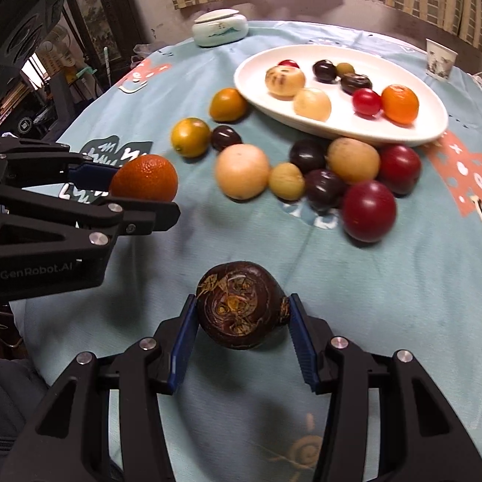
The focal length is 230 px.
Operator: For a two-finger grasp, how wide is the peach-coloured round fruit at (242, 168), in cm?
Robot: 4.1 centimetres.
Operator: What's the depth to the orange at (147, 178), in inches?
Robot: 4.6 inches.
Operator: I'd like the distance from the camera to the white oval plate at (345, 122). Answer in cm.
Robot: 18.6 centimetres.
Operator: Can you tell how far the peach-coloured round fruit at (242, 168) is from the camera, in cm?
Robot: 15.4 centimetres.
